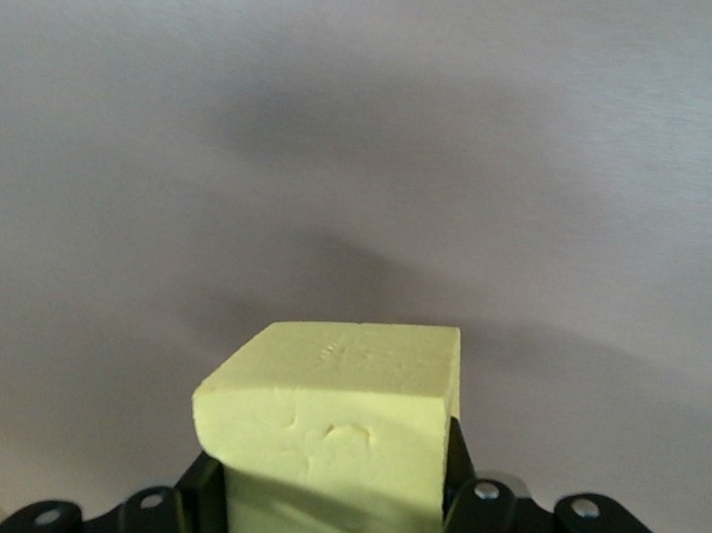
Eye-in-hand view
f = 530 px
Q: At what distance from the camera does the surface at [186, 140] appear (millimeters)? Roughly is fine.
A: 242 millimeters
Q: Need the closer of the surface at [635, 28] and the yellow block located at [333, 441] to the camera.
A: the yellow block located at [333, 441]
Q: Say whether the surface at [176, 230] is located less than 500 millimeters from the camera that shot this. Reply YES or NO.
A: YES
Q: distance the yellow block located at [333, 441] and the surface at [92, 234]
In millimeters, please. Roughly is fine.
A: 204 millimeters
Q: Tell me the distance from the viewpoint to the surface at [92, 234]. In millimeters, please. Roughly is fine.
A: 269 millimeters
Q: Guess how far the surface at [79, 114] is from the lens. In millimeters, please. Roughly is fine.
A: 254 millimeters
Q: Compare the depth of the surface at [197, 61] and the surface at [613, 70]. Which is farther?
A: the surface at [197, 61]
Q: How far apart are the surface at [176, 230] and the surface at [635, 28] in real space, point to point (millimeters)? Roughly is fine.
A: 211 millimeters
